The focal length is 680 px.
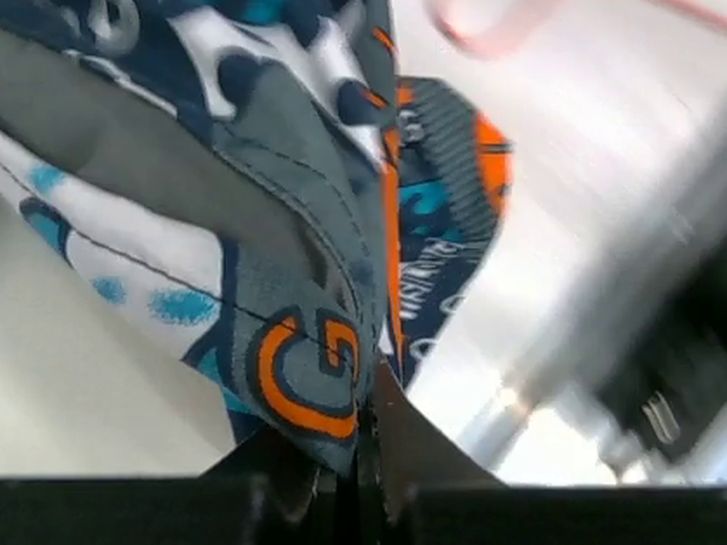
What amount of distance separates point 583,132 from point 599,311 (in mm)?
111

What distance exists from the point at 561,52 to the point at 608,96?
1.57 inches

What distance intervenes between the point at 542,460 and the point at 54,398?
264 mm

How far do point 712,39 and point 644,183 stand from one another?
0.375 feet

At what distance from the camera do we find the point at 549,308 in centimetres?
39.0

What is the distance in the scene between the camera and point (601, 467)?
1.215ft

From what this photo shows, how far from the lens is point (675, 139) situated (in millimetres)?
421

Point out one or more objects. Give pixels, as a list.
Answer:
- fabric (231, 120)

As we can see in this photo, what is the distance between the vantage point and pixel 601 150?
414 mm

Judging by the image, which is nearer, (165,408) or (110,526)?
(110,526)

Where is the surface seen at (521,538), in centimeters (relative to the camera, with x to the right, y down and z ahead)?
(0.8, 1.3, 3.2)

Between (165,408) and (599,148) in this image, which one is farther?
(599,148)

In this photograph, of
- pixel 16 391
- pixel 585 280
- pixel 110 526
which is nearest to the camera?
pixel 110 526

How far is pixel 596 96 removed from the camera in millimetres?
422

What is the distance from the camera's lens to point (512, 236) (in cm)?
39.7

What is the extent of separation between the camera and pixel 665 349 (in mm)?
377

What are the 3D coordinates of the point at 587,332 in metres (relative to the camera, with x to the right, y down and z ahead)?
(0.128, 0.034, 0.388)

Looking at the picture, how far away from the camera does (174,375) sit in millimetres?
362
